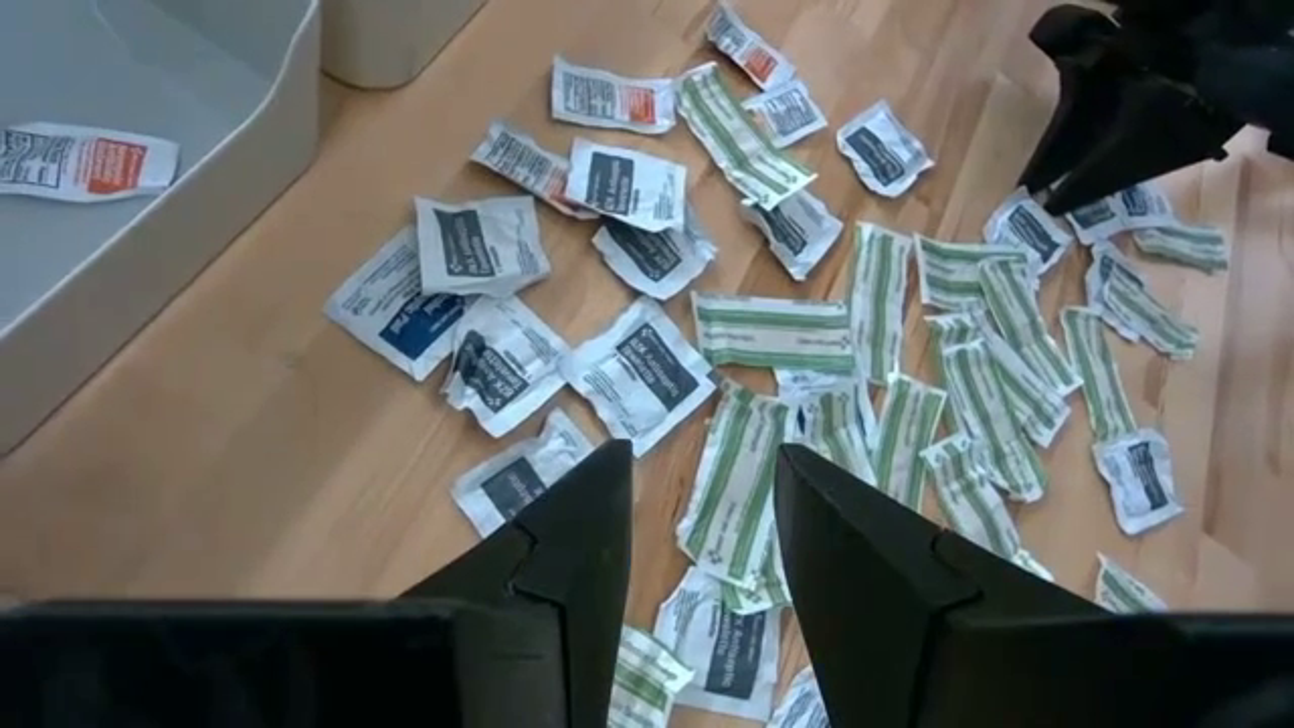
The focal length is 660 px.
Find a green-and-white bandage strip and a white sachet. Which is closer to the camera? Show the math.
Green-and-white bandage strip: pixel (757, 332), depth ≈ 31.1 cm
White sachet: pixel (401, 322), depth ≈ 25.6 cm
Compare the depths: 25.6 < 31.1
Closer to the camera: white sachet
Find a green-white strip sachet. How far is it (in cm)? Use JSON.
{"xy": [882, 249], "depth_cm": 35.1}
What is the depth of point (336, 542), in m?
0.229
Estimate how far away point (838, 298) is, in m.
0.336
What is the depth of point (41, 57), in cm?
24.0
